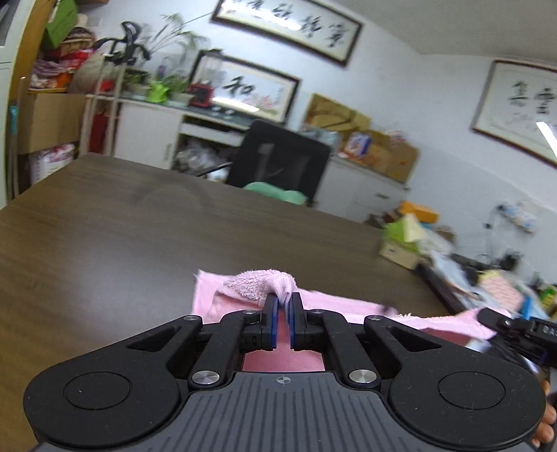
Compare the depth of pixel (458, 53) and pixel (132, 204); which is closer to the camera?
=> pixel (132, 204)
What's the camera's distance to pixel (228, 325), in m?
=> 0.09
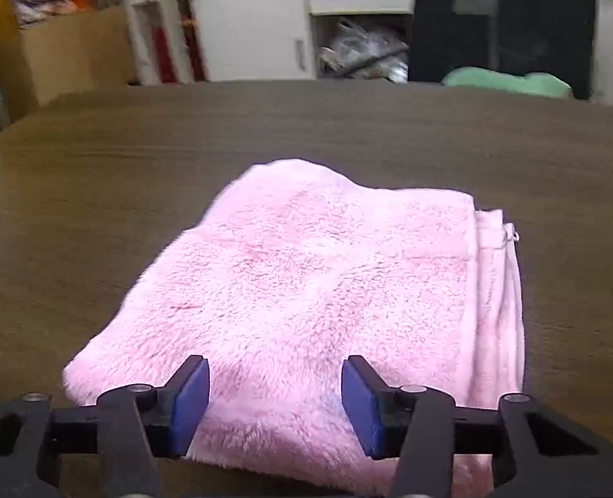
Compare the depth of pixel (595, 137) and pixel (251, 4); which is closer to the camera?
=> pixel (595, 137)
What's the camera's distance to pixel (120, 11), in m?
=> 1.52
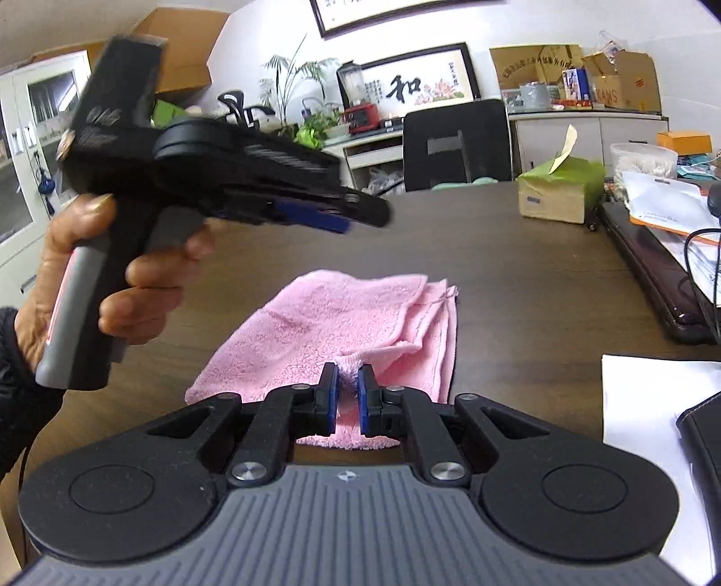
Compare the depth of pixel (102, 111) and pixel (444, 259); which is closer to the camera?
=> pixel (102, 111)
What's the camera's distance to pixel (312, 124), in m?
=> 1.67
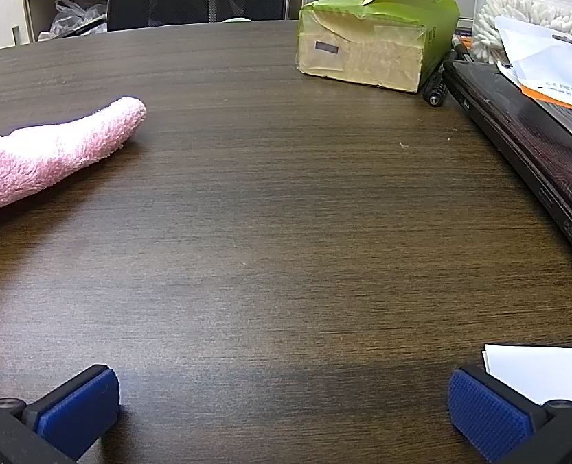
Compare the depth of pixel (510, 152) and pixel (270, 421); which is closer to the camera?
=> pixel (270, 421)
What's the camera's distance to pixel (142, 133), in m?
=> 0.29
